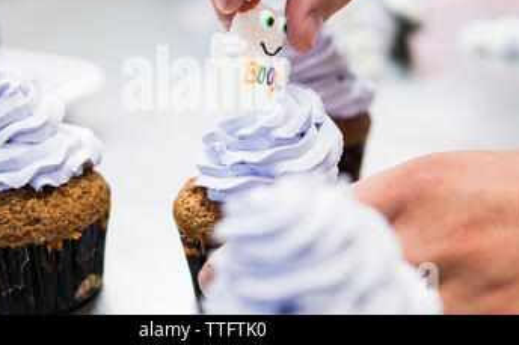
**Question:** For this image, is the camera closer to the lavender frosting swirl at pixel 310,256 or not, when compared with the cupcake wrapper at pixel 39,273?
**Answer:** yes

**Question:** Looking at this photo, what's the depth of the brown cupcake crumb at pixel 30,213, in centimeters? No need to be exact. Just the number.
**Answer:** 48

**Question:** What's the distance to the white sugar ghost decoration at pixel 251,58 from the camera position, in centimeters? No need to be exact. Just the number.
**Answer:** 47

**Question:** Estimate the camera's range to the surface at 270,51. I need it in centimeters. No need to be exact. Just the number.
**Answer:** 47

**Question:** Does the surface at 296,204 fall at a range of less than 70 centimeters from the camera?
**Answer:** yes

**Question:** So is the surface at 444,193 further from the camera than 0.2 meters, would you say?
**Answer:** yes

